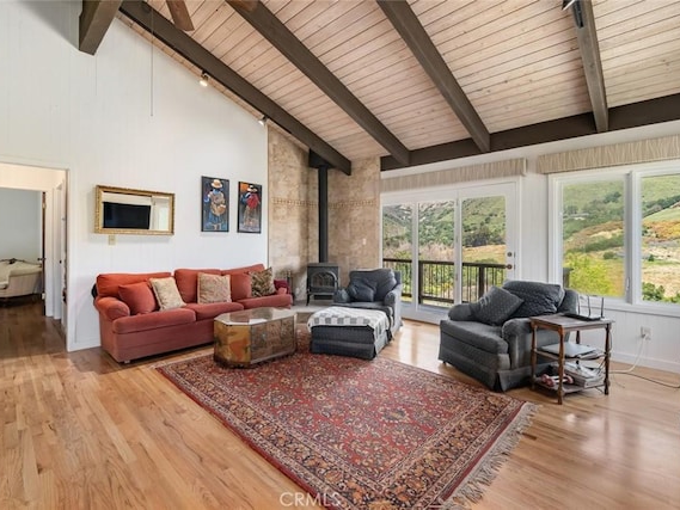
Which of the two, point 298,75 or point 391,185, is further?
point 391,185

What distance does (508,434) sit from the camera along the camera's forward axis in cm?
225

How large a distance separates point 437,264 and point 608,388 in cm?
271

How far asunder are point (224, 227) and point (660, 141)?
519cm

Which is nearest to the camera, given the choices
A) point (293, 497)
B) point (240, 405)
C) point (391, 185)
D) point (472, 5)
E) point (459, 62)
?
point (293, 497)

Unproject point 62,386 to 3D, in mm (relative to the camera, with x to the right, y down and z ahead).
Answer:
(-2355, 1114, 2836)

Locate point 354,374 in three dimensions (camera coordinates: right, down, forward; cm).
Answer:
(13, 110, 316)

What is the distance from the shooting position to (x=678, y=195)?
11.4ft

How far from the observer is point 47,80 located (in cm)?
364

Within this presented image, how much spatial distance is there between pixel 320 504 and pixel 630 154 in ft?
13.7

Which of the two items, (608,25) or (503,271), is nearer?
(608,25)

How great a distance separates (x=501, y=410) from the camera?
8.40 ft

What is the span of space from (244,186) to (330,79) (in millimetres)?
2150

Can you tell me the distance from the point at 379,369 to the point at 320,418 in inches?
41.4

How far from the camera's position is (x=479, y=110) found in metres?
4.20

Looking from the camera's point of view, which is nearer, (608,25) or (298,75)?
(608,25)

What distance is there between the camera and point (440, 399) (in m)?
2.69

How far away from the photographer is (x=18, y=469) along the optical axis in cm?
178

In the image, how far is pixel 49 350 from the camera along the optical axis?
376 cm

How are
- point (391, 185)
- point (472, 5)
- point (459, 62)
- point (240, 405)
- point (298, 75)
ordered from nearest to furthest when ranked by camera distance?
point (240, 405) → point (472, 5) → point (459, 62) → point (298, 75) → point (391, 185)

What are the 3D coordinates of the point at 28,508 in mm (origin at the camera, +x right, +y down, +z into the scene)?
(-1436, 1165, 1532)

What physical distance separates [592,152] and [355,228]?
3464mm

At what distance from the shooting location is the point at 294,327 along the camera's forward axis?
3665mm
